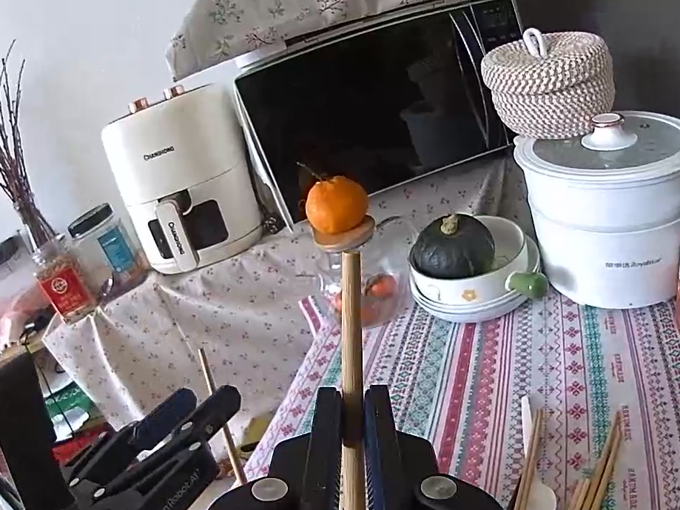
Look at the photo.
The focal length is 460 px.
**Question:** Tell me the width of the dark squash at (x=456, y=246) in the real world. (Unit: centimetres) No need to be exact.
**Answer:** 10 cm

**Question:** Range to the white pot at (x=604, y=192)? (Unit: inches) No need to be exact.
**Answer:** 15 in

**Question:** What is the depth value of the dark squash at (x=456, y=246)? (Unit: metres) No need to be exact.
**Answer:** 0.52 m

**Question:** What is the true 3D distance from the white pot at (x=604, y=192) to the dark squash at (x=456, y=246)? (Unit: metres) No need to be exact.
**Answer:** 0.19 m

